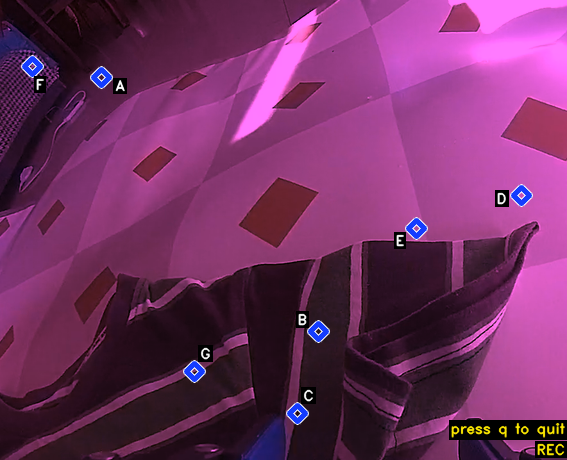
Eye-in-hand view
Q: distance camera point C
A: The depth of point C is 20 centimeters.
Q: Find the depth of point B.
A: Looking through the camera, point B is about 22 centimeters away.
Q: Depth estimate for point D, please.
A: The estimated depth of point D from the camera is 22 centimeters.
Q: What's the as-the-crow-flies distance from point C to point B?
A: The 3D distance between point C and point B comes to 4 centimeters.
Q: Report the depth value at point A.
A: Point A appears at a camera distance of 198 centimeters.
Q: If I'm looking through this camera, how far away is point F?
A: From the look of it, point F is 185 centimeters from the camera.
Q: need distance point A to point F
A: The direct distance between point A and point F works out to 34 centimeters.
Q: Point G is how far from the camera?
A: From the look of it, point G is 25 centimeters from the camera.
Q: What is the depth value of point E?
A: The range from the camera to point E is 24 centimeters.
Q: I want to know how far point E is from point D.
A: Point D lies at a distance from point E of about 6 centimeters.
